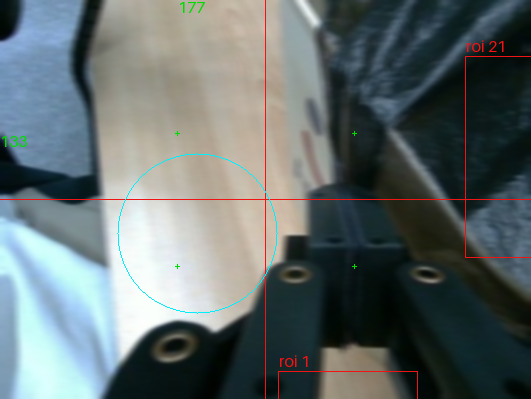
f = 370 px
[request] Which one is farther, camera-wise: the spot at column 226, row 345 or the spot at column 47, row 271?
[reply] The spot at column 47, row 271
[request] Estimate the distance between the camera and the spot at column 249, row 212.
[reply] 23.6 cm
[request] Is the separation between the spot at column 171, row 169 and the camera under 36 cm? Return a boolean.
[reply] True
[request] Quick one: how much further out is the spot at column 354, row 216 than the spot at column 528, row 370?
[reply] 4.3 cm
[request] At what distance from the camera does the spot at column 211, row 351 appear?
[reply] 5.7 cm
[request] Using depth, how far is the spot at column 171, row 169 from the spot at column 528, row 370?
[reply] 23.5 cm
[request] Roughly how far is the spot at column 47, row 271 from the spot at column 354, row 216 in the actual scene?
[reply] 23.8 cm
